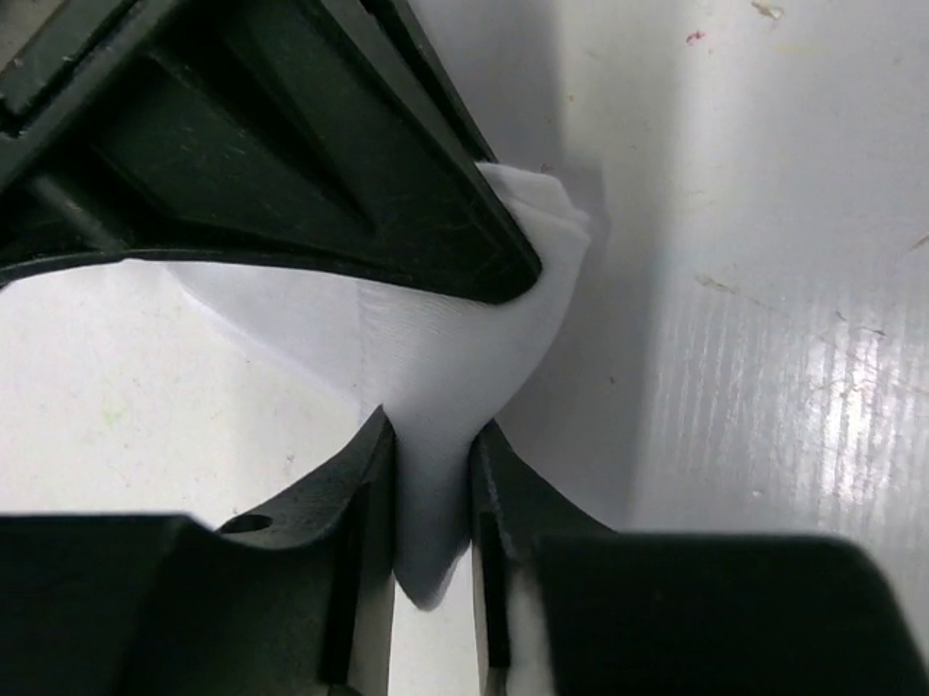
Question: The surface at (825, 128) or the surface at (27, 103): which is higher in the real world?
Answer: surface at (27, 103)

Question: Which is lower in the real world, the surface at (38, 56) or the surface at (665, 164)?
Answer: surface at (665, 164)

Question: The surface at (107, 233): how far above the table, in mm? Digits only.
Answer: 73

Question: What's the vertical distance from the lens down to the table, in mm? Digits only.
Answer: 145

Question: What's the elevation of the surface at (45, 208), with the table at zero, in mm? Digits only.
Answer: 78

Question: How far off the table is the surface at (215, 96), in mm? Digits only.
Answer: 72

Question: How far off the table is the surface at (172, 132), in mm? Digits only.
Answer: 71

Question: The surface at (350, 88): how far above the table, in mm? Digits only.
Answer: 63

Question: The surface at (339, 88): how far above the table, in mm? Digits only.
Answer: 63

